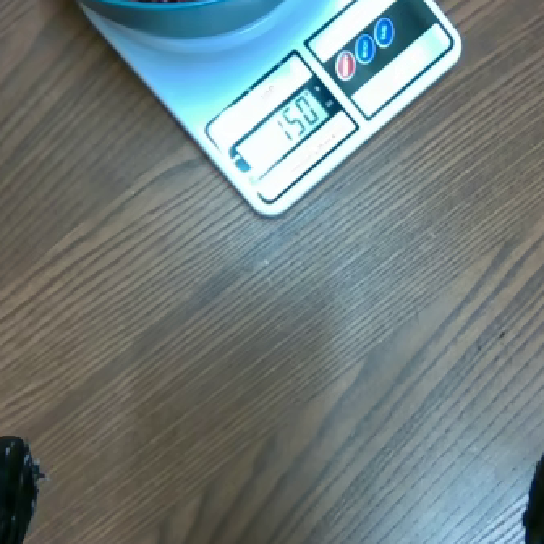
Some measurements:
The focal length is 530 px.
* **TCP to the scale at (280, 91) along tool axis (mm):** 234
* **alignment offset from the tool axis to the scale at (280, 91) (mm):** left 6, then up 39
